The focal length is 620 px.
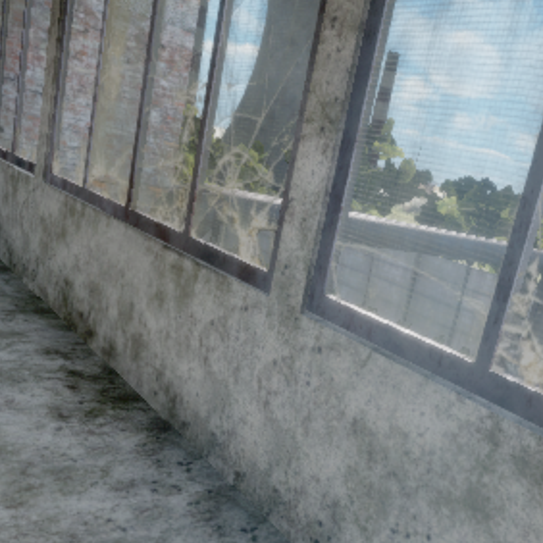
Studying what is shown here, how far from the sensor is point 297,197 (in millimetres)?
2274

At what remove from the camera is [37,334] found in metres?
3.96

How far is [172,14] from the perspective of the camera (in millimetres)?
11799

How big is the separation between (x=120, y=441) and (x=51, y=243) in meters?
2.24

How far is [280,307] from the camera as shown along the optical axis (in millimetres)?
2316

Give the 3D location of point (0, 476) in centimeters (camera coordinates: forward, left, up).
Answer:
(233, 96, -75)

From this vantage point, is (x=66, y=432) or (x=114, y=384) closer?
(x=66, y=432)

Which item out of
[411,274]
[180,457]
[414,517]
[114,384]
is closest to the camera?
[414,517]

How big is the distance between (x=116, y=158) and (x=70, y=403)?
30.6 feet

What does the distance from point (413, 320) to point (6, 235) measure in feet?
79.5

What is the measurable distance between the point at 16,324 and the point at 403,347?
2973mm

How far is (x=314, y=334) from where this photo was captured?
2.14 metres

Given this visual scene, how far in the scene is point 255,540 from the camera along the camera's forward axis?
214 cm

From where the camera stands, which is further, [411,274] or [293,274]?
[411,274]

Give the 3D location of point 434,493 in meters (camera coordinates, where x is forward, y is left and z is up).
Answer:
(1.64, -0.46, -0.63)

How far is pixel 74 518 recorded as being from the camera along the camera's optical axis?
2128 mm

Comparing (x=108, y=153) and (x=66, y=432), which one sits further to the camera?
(x=108, y=153)

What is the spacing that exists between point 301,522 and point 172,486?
58 cm

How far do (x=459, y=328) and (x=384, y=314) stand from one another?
183 inches

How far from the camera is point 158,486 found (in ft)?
7.92

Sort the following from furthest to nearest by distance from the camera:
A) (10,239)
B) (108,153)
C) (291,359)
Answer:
(108,153) > (10,239) > (291,359)

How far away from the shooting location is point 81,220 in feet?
13.5

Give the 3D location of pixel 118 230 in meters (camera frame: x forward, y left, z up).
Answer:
(3.62, 0.82, 0.21)
